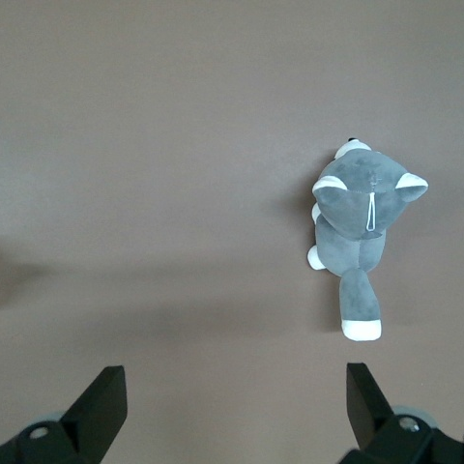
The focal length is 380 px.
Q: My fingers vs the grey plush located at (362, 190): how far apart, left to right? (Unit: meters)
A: Right: 0.135 m.
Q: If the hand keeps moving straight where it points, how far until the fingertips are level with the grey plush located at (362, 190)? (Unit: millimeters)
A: 293 mm.
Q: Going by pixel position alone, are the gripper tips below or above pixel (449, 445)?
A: Above.
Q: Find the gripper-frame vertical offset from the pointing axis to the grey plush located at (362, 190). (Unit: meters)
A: Up: 0.077 m.
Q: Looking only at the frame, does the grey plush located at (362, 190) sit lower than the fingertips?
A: No.
